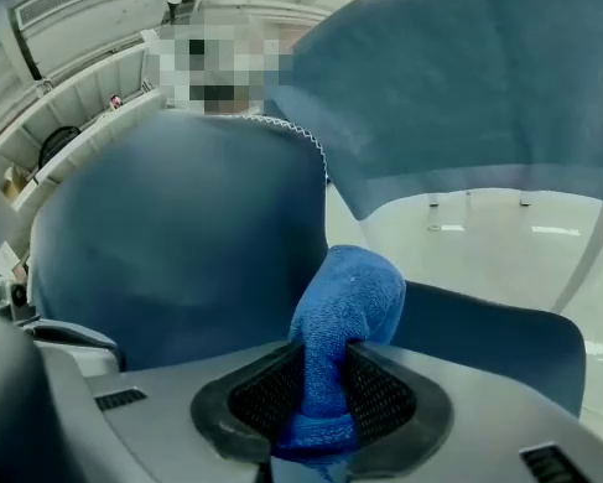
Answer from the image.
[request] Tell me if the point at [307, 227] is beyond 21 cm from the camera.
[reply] yes
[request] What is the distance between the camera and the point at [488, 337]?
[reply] Approximately 12.9 cm.
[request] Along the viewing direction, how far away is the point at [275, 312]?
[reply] Looks like 27.2 cm.
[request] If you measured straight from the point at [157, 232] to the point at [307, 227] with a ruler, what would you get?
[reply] I get 20.3 cm.
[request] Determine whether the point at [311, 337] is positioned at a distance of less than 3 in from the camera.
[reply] no
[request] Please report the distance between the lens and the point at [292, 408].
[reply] 8.7 cm from the camera.
